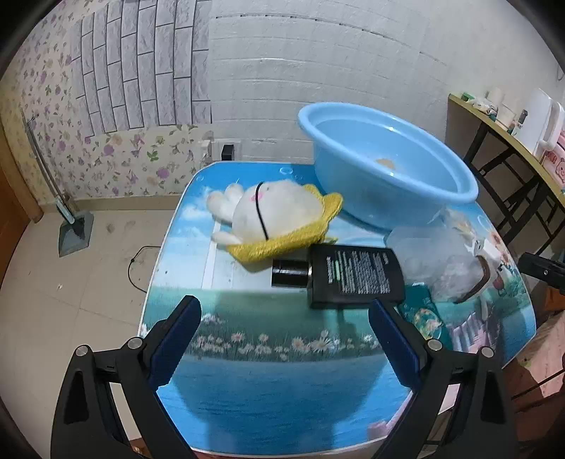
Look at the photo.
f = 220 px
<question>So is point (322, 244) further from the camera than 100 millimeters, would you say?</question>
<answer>Yes.</answer>
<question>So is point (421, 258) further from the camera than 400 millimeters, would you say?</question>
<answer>No.</answer>
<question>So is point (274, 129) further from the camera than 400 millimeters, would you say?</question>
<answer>Yes.</answer>
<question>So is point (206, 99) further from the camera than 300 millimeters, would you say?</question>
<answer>Yes.</answer>
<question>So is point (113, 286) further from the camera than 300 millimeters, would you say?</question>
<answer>Yes.</answer>
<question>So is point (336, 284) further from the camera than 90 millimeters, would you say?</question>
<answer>Yes.</answer>
